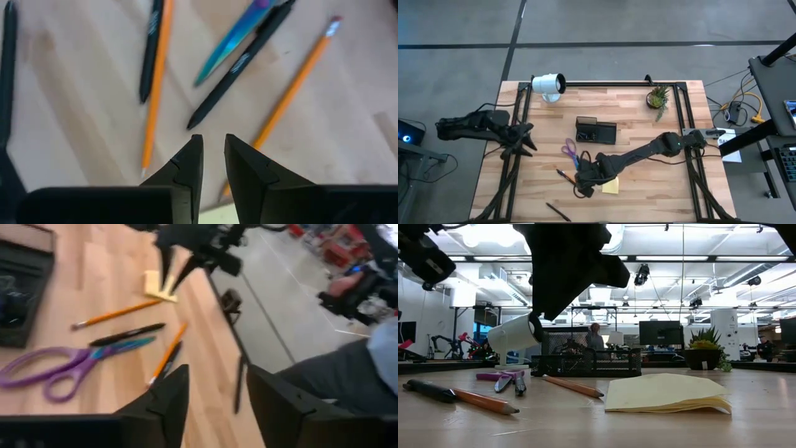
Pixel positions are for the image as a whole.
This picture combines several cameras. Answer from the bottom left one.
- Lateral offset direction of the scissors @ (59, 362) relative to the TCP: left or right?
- left
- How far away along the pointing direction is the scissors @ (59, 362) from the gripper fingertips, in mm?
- 119 millimeters
